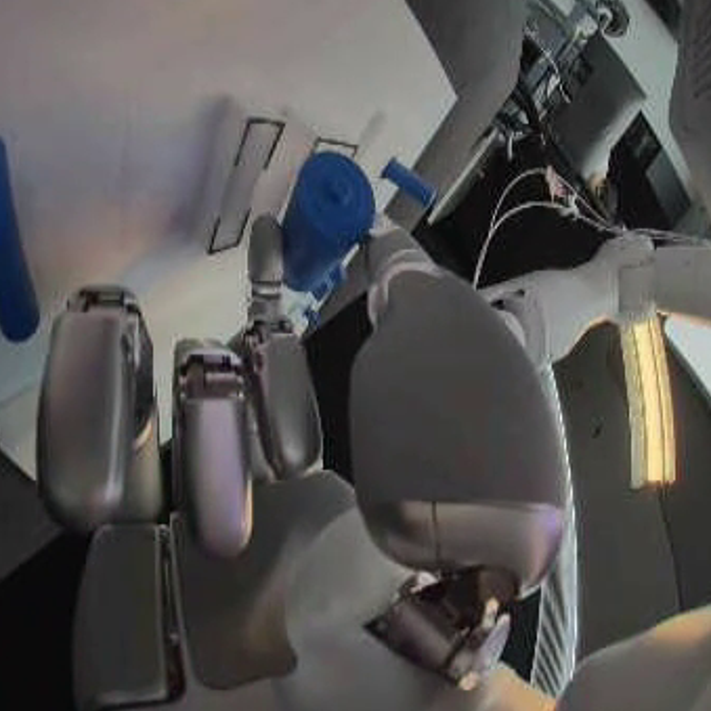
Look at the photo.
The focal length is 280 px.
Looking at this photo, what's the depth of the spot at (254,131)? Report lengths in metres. Roughly 0.081 metres
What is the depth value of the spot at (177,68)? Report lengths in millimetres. Roughly 53 millimetres
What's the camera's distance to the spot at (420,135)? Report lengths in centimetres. Roughly 24.7 centimetres
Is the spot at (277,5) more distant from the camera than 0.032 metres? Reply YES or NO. YES
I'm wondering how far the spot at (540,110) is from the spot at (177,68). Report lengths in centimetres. Roughly 95.4 centimetres
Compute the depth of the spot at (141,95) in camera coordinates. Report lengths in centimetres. Roughly 5.0 centimetres
